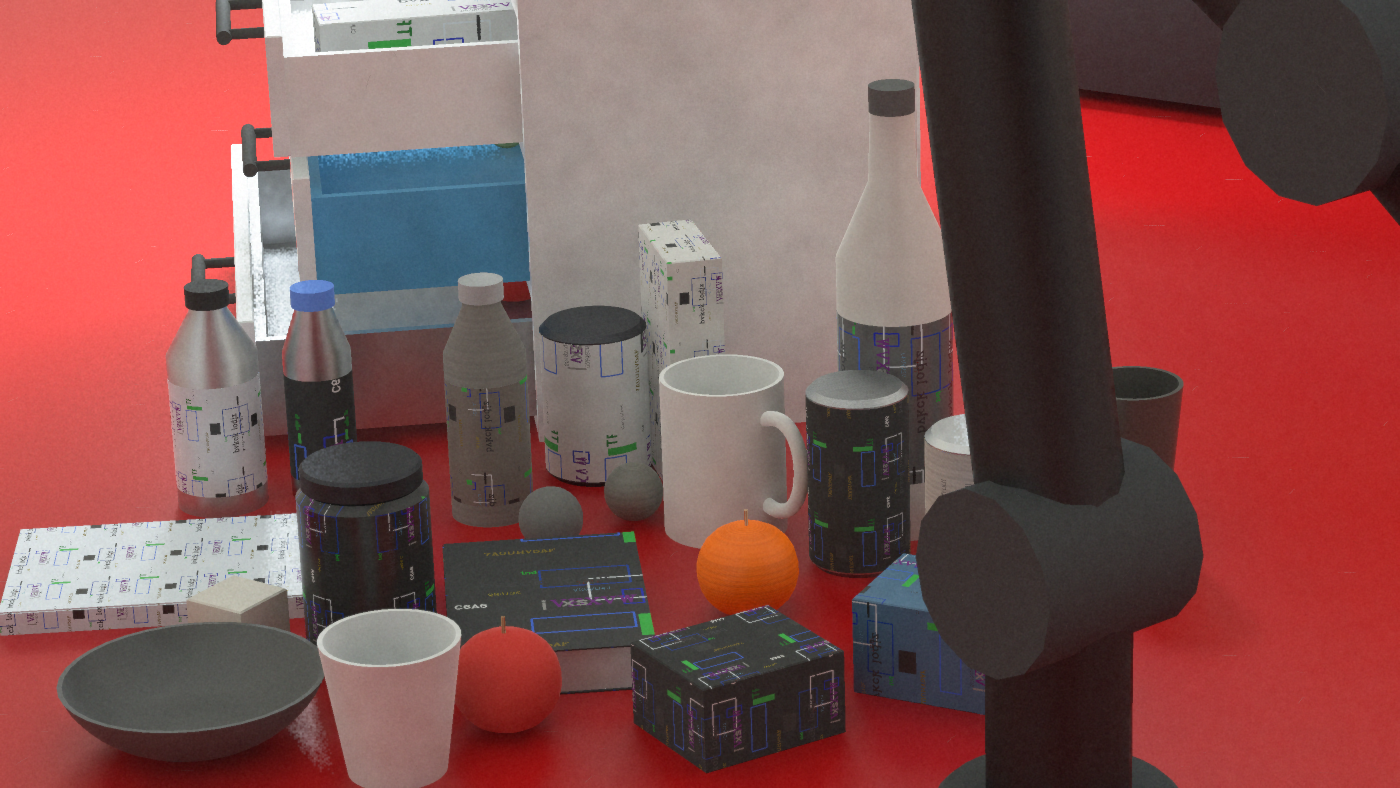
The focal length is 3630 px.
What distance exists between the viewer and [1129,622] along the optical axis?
1.895 meters

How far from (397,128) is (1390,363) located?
0.759 m

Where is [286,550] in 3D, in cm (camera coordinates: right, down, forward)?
(-27.1, 10.2, 237.4)

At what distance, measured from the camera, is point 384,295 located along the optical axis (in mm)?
2869

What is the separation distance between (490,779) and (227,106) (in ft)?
5.003

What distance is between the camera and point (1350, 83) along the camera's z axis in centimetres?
157.6

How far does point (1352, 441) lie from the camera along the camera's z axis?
2541 millimetres

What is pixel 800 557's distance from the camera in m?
2.375

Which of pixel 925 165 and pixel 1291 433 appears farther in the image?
pixel 925 165

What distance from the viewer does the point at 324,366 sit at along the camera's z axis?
2.461m

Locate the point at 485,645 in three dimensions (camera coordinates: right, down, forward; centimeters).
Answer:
(-12.5, 14.7, 211.4)

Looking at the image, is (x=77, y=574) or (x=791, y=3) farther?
(x=791, y=3)

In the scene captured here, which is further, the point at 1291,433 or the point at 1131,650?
the point at 1291,433

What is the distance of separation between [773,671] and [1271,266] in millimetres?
970

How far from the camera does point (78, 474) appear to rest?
2.561m

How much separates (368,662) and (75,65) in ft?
5.499

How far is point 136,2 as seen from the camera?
3894mm
